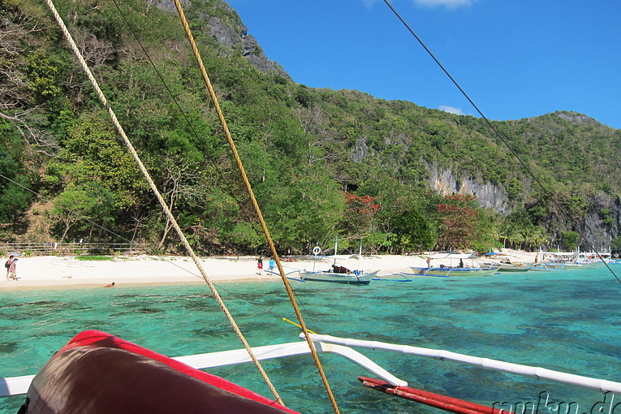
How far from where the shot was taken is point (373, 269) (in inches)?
1339

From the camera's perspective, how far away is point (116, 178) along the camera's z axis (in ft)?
87.0

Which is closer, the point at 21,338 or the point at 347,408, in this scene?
the point at 347,408

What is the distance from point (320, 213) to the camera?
104ft

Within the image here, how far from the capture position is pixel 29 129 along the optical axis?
896 inches

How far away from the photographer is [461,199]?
56.4m

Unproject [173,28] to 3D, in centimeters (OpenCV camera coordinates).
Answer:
(-1350, -1754, 4281)

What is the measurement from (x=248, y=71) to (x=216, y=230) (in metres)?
37.1

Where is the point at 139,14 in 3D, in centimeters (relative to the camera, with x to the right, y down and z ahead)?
(-1526, -1719, 3878)

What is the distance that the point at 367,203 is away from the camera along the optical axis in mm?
41070

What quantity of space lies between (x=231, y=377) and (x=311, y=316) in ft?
23.9

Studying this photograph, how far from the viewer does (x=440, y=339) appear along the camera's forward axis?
39.7 ft

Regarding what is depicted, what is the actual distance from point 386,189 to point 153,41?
87.9ft

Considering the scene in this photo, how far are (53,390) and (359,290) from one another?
2185 cm

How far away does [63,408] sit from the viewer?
1911 mm

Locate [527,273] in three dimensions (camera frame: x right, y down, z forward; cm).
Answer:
(2148, 664, 4277)

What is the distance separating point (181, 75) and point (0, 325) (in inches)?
1138

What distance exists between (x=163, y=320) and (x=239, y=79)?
37.4 meters

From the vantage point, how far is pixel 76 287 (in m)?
18.4

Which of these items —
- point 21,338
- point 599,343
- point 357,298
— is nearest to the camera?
point 21,338

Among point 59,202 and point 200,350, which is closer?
point 200,350

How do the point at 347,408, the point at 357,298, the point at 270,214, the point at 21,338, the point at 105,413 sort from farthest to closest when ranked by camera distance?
the point at 270,214 > the point at 357,298 > the point at 21,338 > the point at 347,408 > the point at 105,413

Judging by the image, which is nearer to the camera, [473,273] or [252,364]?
[252,364]
